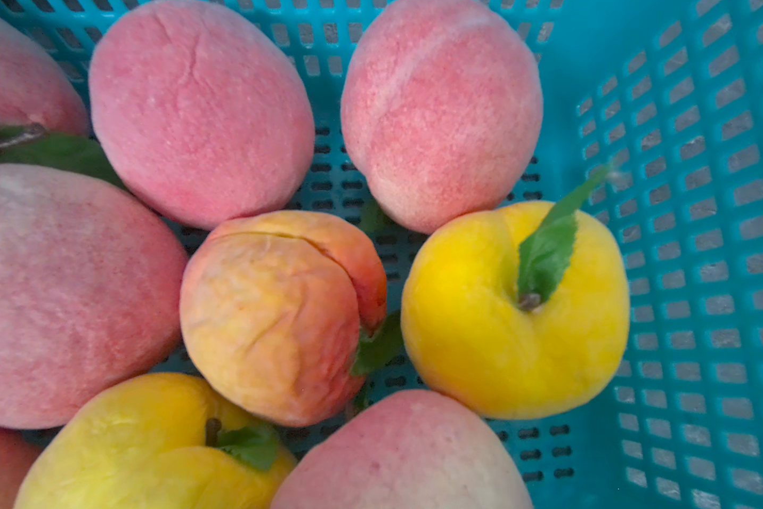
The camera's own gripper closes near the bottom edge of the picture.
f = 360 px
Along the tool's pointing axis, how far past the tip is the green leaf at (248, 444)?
0.02 m
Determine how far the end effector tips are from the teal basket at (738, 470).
0.11 m
